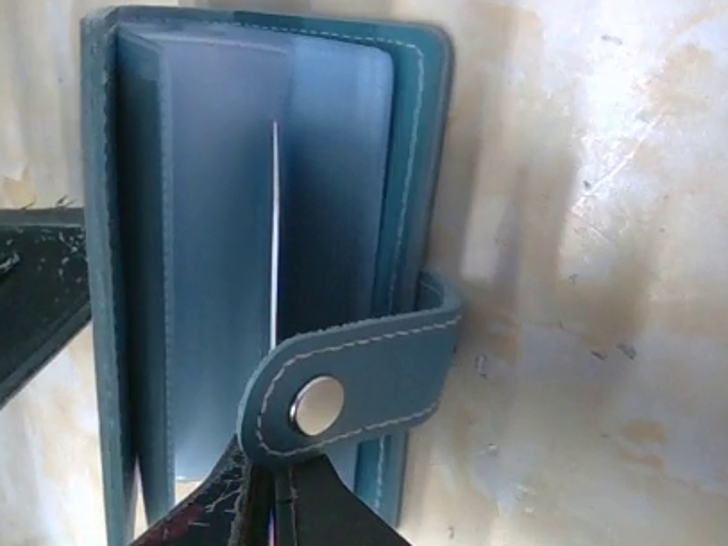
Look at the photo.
**Question:** camera to the point at (x=687, y=355) distance pls
In centimetres, please.
**Answer:** 11.3 cm.

**Question:** How far does the camera sit from the point at (x=589, y=380)? In centimetres, please.
**Answer:** 12.5 cm.

**Question:** What's the straight distance from the point at (x=589, y=380) over to the point at (x=204, y=77)? In centimetres, please.
**Answer:** 8.1 cm.

**Question:** Tell me the distance from the viewpoint to the point at (x=707, y=455). In centimetres, please.
**Answer:** 11.3 cm.

**Question:** What's the distance between the point at (x=687, y=355) and the point at (x=185, y=92)? In centimetres, please.
**Answer:** 8.9 cm.

**Question:** What's the distance from my viewpoint to the point at (x=412, y=224)? In centimetres, please.
**Answer:** 13.8 cm.

